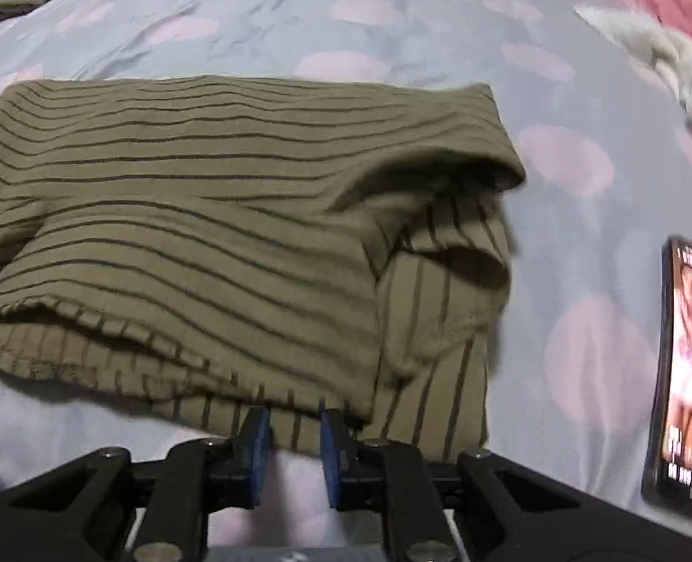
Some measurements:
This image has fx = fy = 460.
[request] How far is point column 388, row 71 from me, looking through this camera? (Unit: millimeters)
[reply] approx. 332 millimeters
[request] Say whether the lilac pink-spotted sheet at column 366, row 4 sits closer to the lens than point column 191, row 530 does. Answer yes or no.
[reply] no
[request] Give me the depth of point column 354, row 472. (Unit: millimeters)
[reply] approx. 91 millimeters
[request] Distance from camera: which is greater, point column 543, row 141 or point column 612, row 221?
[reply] point column 543, row 141
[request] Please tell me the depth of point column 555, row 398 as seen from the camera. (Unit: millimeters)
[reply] approx. 183 millimeters
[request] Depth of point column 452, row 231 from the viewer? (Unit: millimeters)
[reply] approx. 184 millimeters
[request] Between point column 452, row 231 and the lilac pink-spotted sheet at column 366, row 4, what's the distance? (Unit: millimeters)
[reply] approx. 370 millimeters
